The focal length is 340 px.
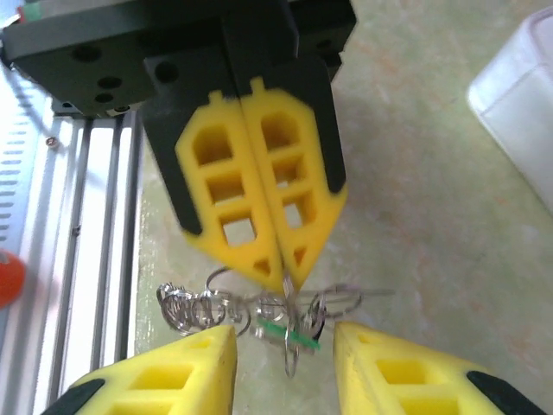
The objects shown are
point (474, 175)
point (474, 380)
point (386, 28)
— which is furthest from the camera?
point (386, 28)

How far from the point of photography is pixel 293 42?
0.090m

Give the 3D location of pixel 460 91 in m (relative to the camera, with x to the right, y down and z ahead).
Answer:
(0.223, -0.143, 0.409)

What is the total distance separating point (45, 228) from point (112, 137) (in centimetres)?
10.9

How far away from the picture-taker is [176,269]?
30.5 centimetres

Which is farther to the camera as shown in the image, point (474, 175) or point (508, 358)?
point (474, 175)

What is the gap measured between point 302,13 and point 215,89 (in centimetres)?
4.8

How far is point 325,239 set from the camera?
0.341 ft

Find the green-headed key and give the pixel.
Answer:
(291, 336)

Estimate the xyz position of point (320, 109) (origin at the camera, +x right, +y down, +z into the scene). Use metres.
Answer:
(0.012, -0.028, 0.095)

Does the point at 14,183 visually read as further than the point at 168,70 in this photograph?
Yes

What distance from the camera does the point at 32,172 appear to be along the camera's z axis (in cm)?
32.2

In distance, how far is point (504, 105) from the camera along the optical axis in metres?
0.358

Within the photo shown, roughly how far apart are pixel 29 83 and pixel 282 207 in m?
0.390

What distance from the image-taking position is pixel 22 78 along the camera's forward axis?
355 millimetres

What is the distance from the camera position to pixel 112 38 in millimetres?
82

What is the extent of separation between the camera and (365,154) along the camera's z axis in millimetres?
365

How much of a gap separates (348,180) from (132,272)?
0.748 ft

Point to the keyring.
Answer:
[203, 304]
